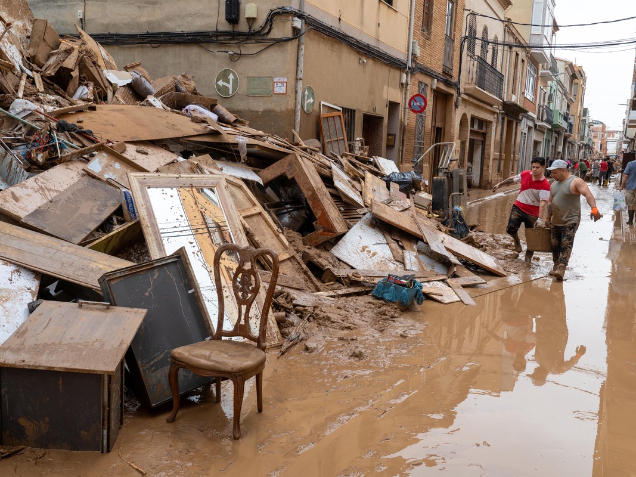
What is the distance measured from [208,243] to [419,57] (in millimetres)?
12804

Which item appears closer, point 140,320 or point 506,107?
point 140,320

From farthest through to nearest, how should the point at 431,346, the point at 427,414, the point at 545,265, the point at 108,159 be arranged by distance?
the point at 545,265
the point at 108,159
the point at 431,346
the point at 427,414

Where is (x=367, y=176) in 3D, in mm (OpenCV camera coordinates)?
(834, -1049, 9285)

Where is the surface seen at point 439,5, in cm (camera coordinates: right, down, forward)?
(376, -721, 1701)

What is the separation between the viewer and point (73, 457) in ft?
10.1

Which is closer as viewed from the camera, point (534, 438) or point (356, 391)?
point (534, 438)

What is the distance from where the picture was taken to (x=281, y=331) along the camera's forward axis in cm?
503

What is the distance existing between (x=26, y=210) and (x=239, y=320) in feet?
8.09

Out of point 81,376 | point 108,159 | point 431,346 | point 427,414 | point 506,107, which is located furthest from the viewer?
point 506,107

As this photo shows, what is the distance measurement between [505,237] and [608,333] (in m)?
5.73

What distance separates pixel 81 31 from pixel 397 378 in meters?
8.74

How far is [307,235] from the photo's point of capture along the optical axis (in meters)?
7.24

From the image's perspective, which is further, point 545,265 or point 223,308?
point 545,265

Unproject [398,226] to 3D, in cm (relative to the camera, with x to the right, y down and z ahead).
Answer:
(109, -16, 746)

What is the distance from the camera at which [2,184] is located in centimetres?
539

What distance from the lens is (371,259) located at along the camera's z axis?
23.1 ft

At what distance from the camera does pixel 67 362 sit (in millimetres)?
3020

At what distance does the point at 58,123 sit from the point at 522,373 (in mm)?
5612

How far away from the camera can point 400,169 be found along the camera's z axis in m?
15.7

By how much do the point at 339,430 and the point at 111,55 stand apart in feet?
33.8

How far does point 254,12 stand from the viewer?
10.0 m

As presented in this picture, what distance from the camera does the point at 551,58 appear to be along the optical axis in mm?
36114
